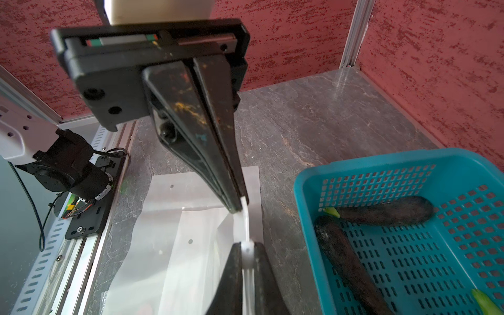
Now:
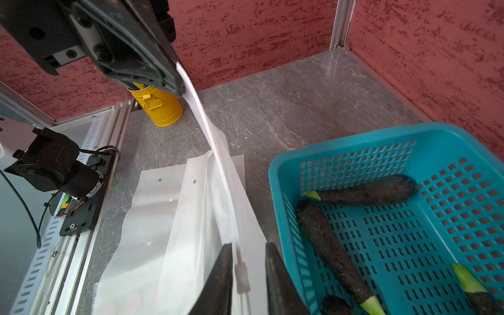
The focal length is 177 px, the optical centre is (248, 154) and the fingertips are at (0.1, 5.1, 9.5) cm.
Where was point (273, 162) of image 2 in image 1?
[296, 177]
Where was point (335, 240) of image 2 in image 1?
[356, 259]
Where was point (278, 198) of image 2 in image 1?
[305, 215]
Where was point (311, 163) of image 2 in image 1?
[334, 180]
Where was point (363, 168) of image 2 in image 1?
[382, 188]
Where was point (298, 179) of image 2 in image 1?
[319, 195]
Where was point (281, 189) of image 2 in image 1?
[307, 205]
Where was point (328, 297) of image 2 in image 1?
out of view
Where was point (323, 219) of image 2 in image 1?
[344, 237]
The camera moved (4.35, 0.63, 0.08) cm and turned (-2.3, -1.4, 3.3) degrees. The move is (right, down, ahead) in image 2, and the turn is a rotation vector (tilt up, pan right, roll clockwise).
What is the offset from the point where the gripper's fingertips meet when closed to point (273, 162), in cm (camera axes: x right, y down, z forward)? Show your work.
In image 1: (296, 177)
Lens distortion: small
Without the rotation = (296, 177) rotated by (2.3, 1.4, -3.3) degrees = (302, 167)
Shift in x = 302 - 273 = 29 px
Pixels from centre = 302 - 248 = 54 px
Depth = (focal length * move right - pixels from centre * move ahead) / shift = (177 * 4.35 - 54 * 0.08) / 29 = (769.95 - 4.32) / 29 = 765.63 / 29 = 26.4 cm
Right of the camera = (x - centre x) * depth / focal length = (273 - 248) * 26.4 / 177 = 3.7 cm
Down from the camera = (y - centre y) * depth / focal length = (162 - 154) * 26.4 / 177 = 1.2 cm
Offset = (right, down, depth) - fingertips = (3.7, 1.2, 26.4) - (0.1, 5.1, 9.5) = (3.6, -3.9, 16.9) cm
Between the fingers? no
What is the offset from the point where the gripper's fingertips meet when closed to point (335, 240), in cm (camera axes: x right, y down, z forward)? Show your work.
In image 1: (356, 259)
Lens distortion: small
Without the rotation = (356, 259) rotated by (2.3, 1.4, -3.3) degrees = (365, 245)
Shift in x = 365 - 335 = 30 px
Pixels from centre = 365 - 248 = 117 px
Depth = (focal length * move right - pixels from centre * move ahead) / shift = (177 * 4.35 - 117 * 0.08) / 30 = (769.95 - 9.36) / 30 = 760.59 / 30 = 25.4 cm
Right of the camera: about 12.5 cm
Down from the camera: about 11.6 cm
Offset = (right, down, depth) - fingertips = (12.5, 11.6, 25.4) - (0.1, 5.1, 9.5) = (12.4, 6.5, 15.9) cm
Between the fingers? no
